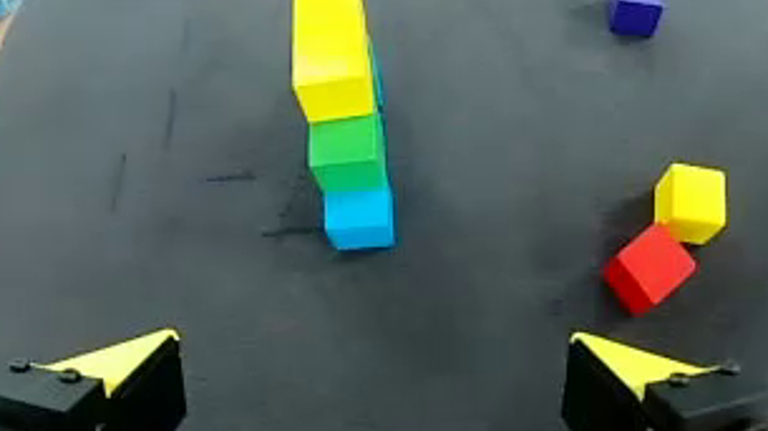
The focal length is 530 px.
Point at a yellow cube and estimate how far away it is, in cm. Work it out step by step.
Pixel: (333, 84)
Edge pixels: (292, 53), (367, 46)
Size in the image = √((367 − 292)² + (53 − 46)²) = 75 px
Physical size ≈ 3.3 cm
Distance from the camera = focal length × physical size ÷ size in the image = 530 × 3.3 ÷ 75 = 23.3 cm
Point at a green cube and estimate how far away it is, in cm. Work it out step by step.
Pixel: (343, 147)
Edge pixels: (308, 157), (383, 151)
Size in the image = √((383 − 308)² + (157 − 151)²) = 75 px
Physical size ≈ 3.3 cm
Distance from the camera = focal length × physical size ÷ size in the image = 530 × 3.3 ÷ 75 = 23.3 cm
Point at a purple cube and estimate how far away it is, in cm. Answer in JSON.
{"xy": [635, 3], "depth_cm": 29.1}
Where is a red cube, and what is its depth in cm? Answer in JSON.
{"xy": [653, 263], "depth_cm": 21.4}
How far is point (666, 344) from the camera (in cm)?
22.1
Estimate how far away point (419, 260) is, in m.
0.264
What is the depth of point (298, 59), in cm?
22.4
